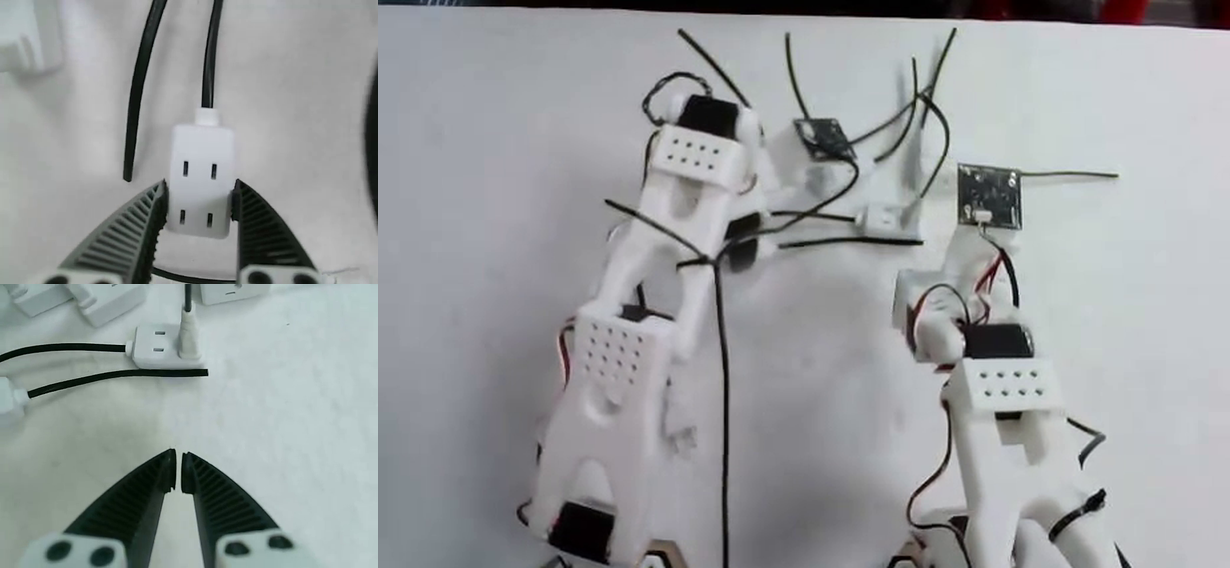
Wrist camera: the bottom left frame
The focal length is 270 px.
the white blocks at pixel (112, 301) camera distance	18.7 cm
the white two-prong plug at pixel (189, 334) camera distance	15.0 cm
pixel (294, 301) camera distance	19.0 cm
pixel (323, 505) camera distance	16.8 cm
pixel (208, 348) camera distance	19.3 cm
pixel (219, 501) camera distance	9.8 cm
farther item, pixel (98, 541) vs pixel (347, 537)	pixel (347, 537)
